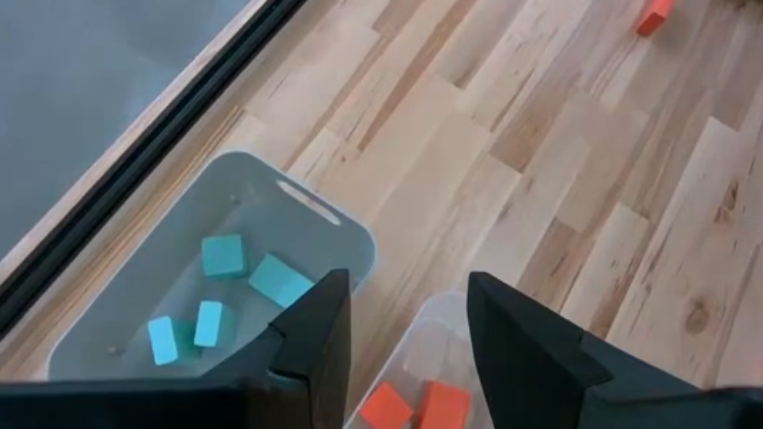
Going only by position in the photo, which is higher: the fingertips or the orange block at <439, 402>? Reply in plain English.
In the photo, the fingertips appear higher than the orange block at <439, 402>.
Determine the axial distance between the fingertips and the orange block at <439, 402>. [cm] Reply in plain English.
The axial distance from the jaws to the orange block at <439, 402> is 17.4 cm.
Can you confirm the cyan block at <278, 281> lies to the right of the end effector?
No
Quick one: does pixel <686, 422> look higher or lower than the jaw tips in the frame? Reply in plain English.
Pixel <686, 422> is lower in the frame.
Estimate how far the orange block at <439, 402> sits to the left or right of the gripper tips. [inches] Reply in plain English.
The side offset from the fingertips to the orange block at <439, 402> works out to 1.3 in right.
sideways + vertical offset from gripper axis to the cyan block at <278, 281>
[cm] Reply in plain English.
To line the gripper up with the cyan block at <278, 281> in its own frame, it should move 9.3 cm left and 12.1 cm down.
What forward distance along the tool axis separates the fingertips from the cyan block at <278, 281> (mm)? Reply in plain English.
The remaining forward travel before the fingers are even with the cyan block at <278, 281> is 233 mm.
